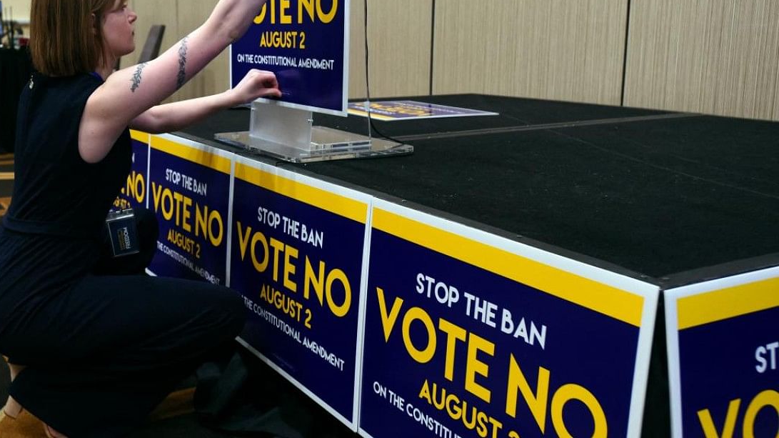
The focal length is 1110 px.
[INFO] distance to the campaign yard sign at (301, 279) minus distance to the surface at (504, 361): 0.54 m
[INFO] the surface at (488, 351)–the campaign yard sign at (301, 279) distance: 0.64 m
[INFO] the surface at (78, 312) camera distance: 2.65 m
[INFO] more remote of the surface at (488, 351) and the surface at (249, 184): the surface at (249, 184)
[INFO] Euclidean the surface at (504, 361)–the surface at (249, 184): 1.00 m
